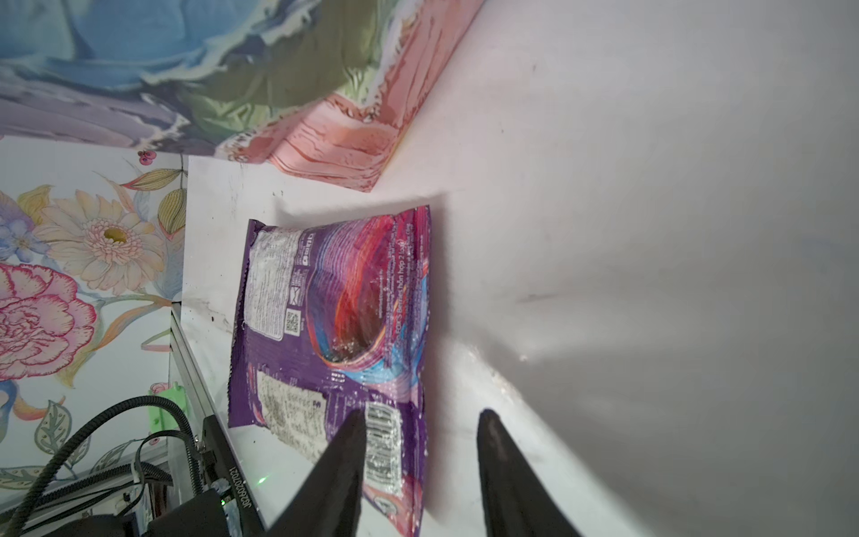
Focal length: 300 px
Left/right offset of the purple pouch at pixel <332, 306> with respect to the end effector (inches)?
Left: 1.5 inches
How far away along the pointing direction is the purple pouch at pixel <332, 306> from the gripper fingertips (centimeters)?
5.6 centimeters
